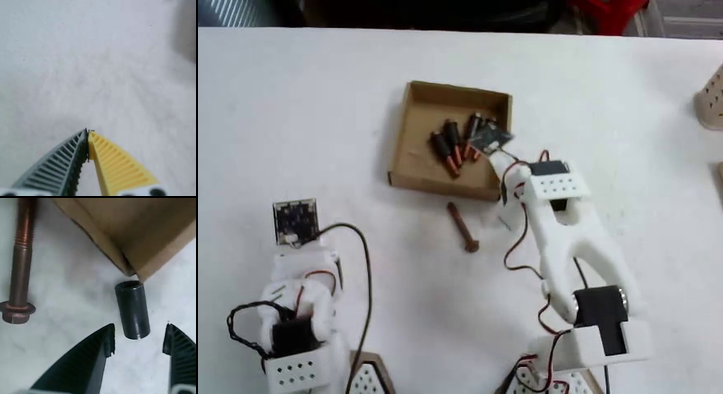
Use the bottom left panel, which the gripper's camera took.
Compute the real length of the sleeve at pixel (x=132, y=308). In centimeters, please. Just the number. Answer: 4.0
what is distance of the bolt at pixel (x=20, y=257) to the camera
In centimeters, please. Just the number. Answer: 12.4
Let's figure out how wide the sleeve at pixel (x=132, y=308) is. In centimeters, please. Just the number. Answer: 1.9
From where this photo was taken, how far away is the sleeve at pixel (x=132, y=308), in centimeters? Just the number. Answer: 13.2
